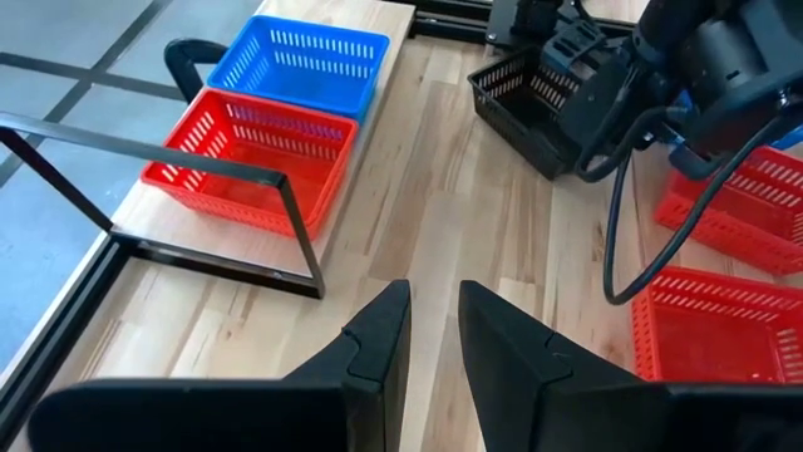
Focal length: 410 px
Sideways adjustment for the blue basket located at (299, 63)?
134 mm left.
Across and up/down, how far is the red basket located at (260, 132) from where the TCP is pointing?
155 mm left, 9 mm up.
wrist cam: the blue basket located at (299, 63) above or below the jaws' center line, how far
77 mm up.
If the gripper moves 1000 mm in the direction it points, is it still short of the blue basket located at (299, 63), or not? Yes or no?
No.
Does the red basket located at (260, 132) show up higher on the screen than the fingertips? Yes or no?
Yes.
